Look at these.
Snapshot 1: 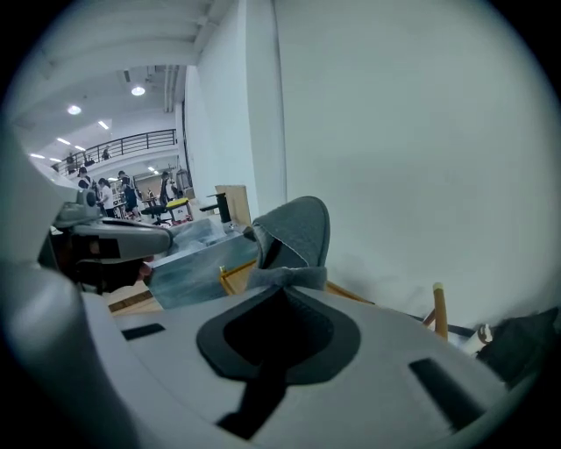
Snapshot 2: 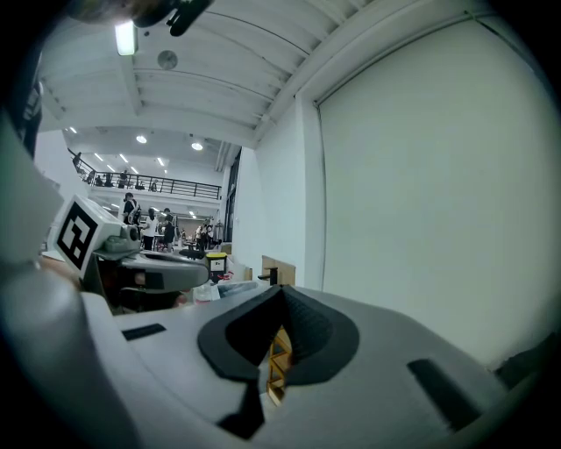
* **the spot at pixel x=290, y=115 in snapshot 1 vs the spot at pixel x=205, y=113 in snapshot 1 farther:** The spot at pixel x=205, y=113 in snapshot 1.
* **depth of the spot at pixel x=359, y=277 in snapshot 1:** 50.2 centimetres.
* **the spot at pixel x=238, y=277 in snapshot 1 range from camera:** 50.8 centimetres.
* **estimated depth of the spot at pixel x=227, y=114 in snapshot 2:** 158.2 centimetres.
